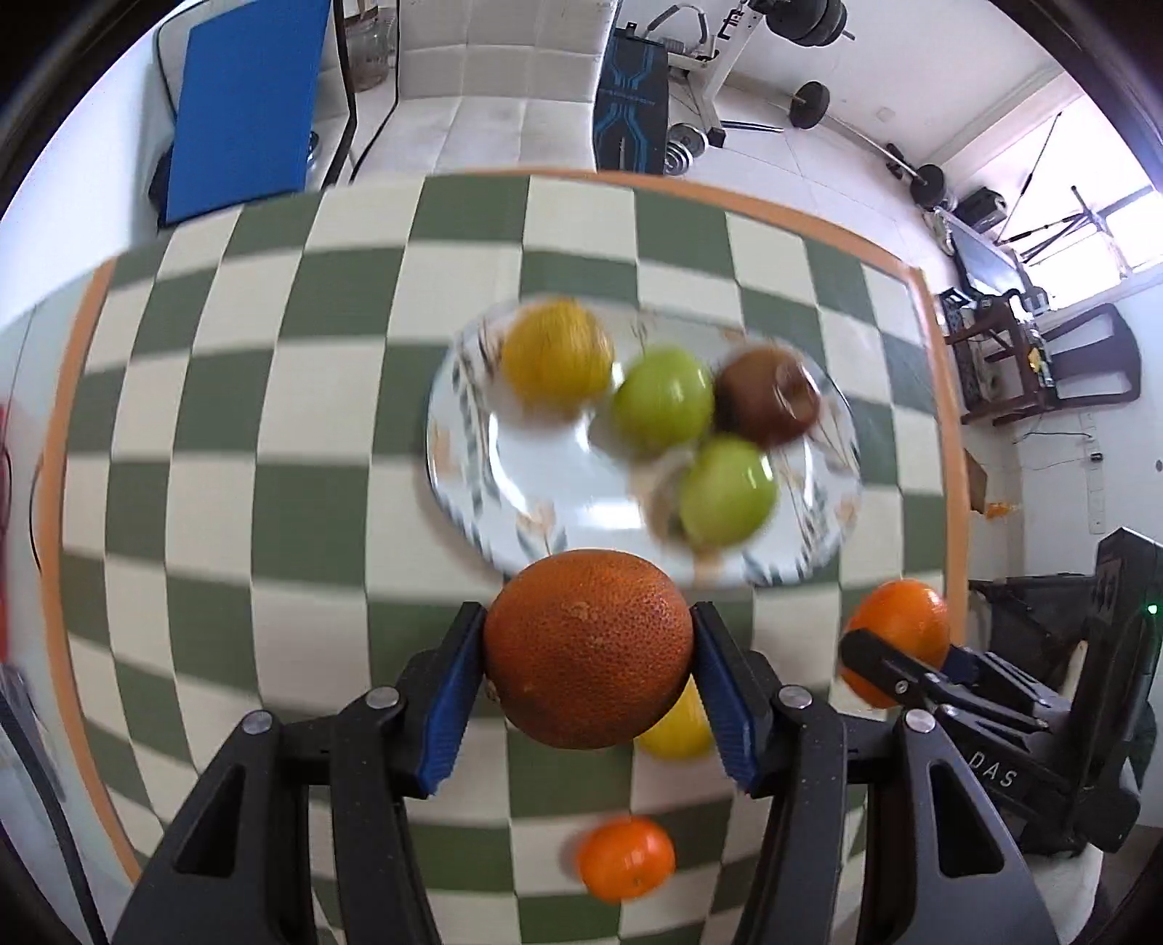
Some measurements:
To carry something from the red apple over to the yellow fruit at pixel 555,353, which direction in the camera image does the arm travel, right or left? Left.
If the arms must not cross, with one working from the image's left and the other from its right, which object goes to the right arm, the yellow fruit at pixel 555,353 or the red apple? The red apple.
